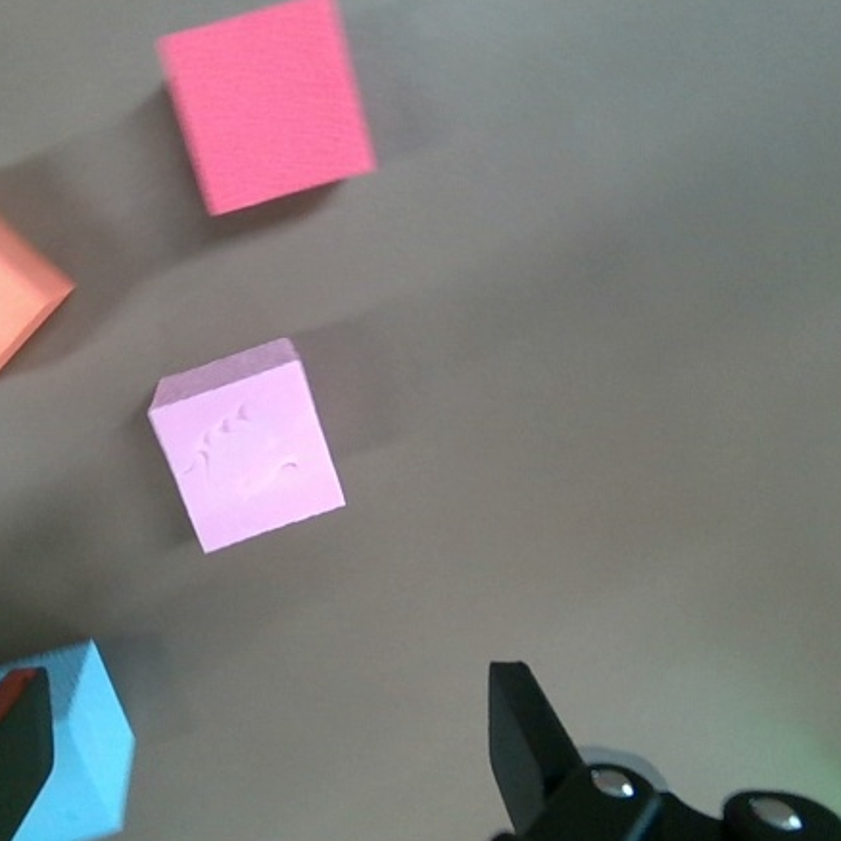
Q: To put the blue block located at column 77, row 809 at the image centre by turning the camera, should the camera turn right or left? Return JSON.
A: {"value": "left"}
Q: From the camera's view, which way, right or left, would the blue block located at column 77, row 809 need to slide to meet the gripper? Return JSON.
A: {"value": "right"}
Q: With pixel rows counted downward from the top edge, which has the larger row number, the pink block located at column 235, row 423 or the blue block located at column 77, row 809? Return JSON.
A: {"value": "the blue block"}
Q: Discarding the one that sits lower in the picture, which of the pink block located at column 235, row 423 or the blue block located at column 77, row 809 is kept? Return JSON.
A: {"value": "the pink block"}
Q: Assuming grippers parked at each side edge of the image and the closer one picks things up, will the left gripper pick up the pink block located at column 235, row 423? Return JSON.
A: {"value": "yes"}
